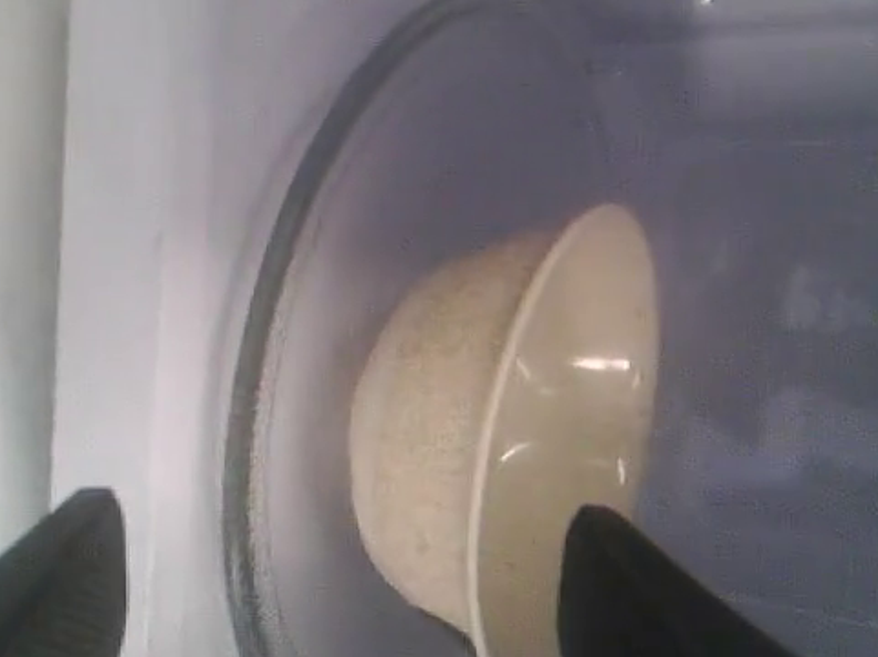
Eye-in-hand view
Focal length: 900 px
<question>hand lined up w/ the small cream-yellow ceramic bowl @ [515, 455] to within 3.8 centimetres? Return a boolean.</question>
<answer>False</answer>
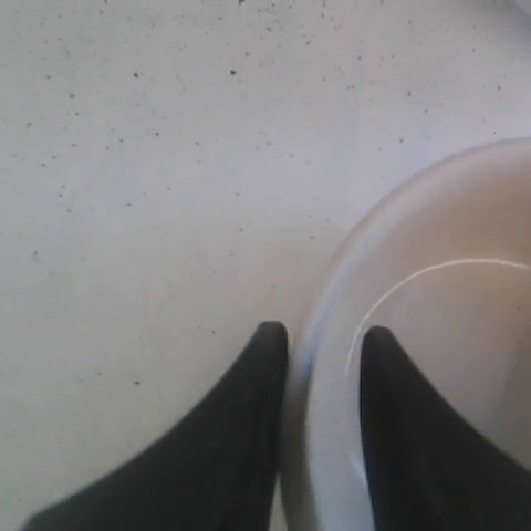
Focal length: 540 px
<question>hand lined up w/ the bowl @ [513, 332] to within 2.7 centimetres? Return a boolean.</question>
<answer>False</answer>
